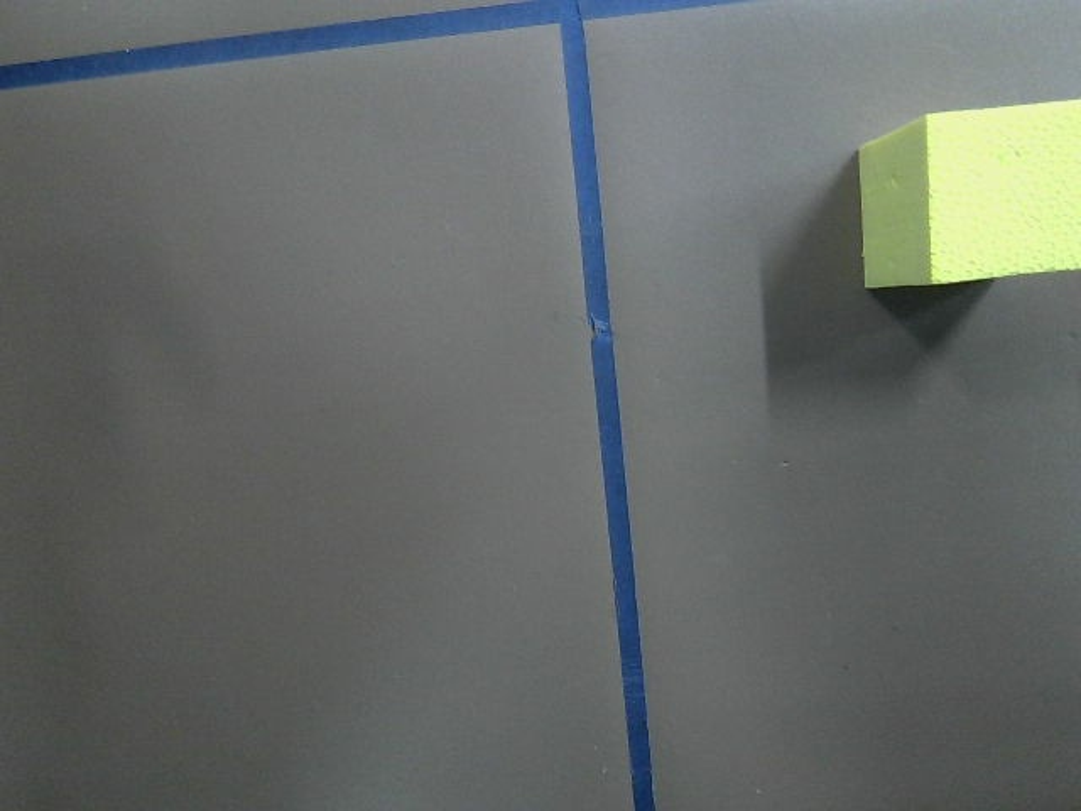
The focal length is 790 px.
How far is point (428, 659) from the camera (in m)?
0.366
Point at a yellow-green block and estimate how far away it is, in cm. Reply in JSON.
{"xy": [977, 193], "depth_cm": 27.5}
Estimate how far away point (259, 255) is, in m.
0.341
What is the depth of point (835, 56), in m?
0.328
